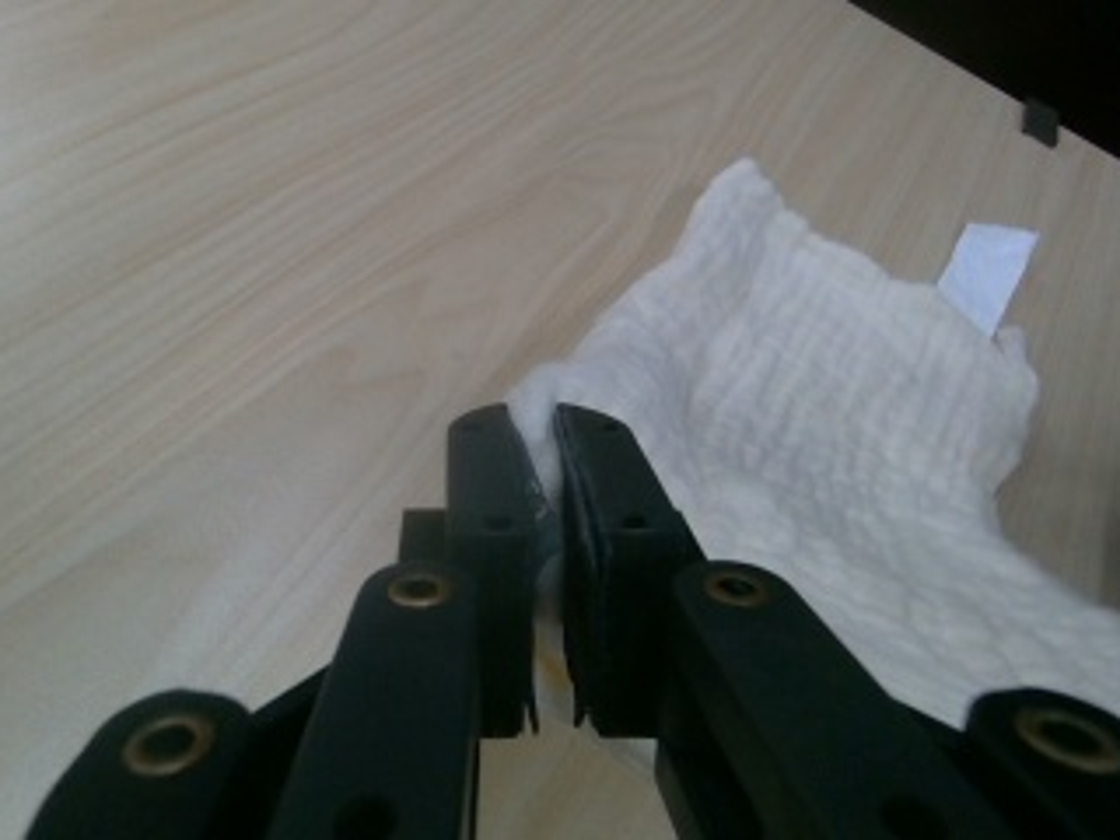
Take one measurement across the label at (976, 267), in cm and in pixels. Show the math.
Actual size ~ 3.2 cm
Opposite edges: (953, 257), (1016, 286)
Size in the image = sqrt((1016 - 953)**2 + (286 - 257)**2) = 69 px
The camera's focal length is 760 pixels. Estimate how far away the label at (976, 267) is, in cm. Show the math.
Distance = focal length * actual size / size in the image = 760 * 3.2 / 69 = 35.2 cm
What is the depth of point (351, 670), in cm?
6.0
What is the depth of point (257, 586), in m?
0.182
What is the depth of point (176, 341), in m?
0.212
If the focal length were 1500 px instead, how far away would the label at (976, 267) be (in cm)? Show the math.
Distance = focal length * actual size / size in the image = 1500 * 3.2 / 69 = 69.6 cm
